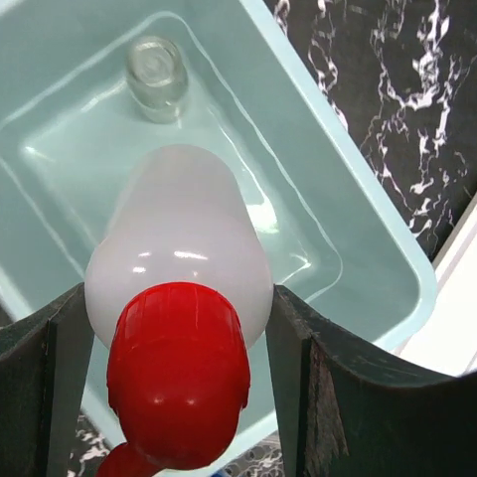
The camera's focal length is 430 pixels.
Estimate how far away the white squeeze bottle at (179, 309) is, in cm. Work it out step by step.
Real size ~ 5.1 cm
Endpoints: (88, 316), (271, 303)
Size in the image = sqrt((271 - 88)**2 + (316 - 303)**2) = 183 px
Distance = focal length * real size / size in the image = 430 * 5.1 / 183 = 12.0 cm
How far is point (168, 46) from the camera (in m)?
0.285
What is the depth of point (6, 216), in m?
0.285
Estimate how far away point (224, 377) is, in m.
0.093
